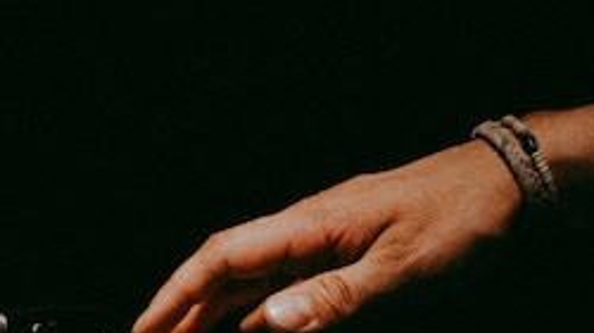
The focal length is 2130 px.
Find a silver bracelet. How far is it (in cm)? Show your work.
Location: (521, 160)
Endpoints: (495, 122), (554, 210)
Span in the image = sqrt((554 - 495)**2 + (210 - 122)**2) = 106 px
True span ~ 4.8 cm
Depth = focal length * true span / span in the image = 2130 * 4.8 / 106 = 96.5 cm
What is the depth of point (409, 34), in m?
1.26
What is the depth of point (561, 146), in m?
0.95
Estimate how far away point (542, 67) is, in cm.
125.6
